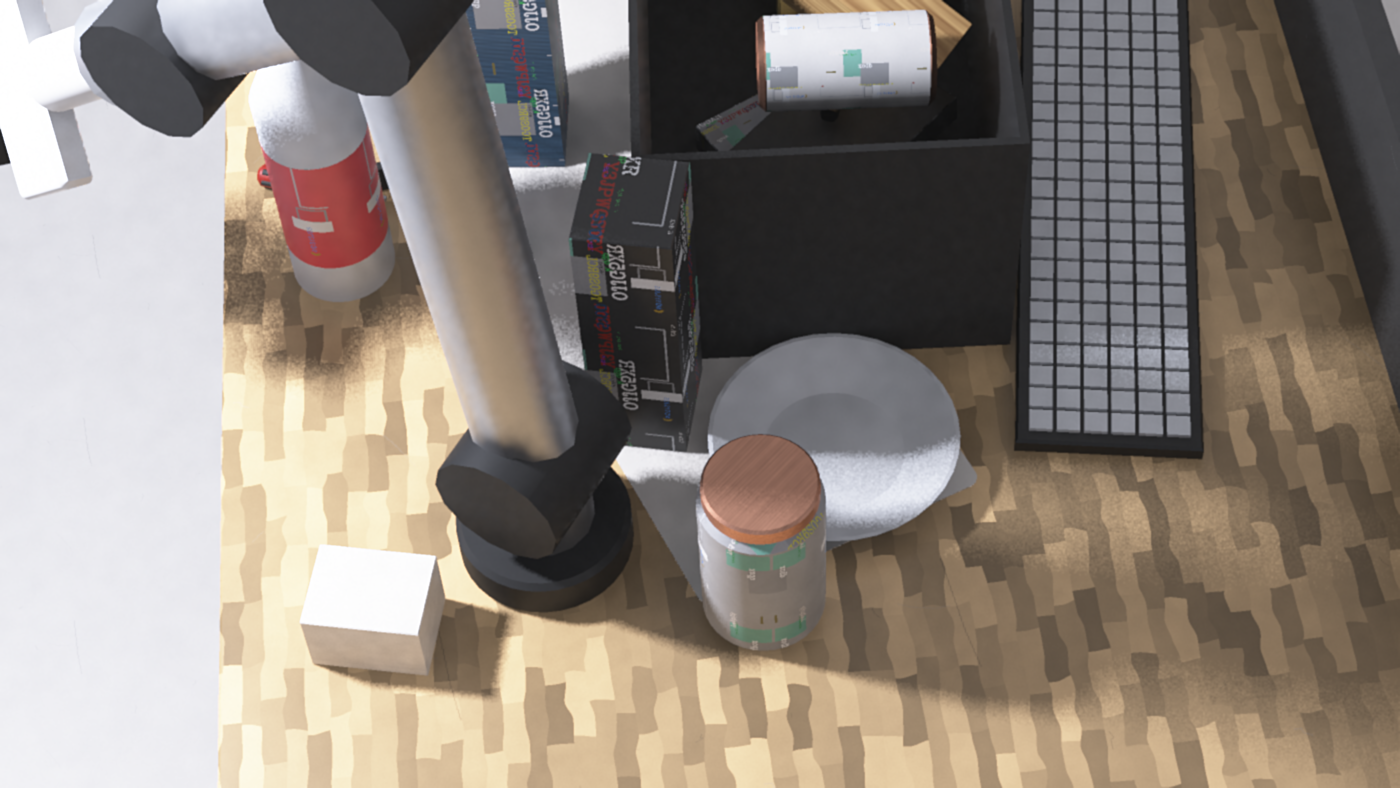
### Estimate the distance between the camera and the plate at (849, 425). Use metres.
Somewhere near 1.9 m.

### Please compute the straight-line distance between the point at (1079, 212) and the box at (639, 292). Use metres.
~0.4 m

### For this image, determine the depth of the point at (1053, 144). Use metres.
Close to 2.0 m.

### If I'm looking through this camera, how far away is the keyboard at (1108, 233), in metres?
Around 1.9 m.

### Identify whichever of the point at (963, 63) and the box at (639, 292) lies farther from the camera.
I think the point at (963, 63).

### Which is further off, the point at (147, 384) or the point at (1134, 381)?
Probably the point at (147, 384).

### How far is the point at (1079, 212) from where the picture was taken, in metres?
It's 1.9 m away.

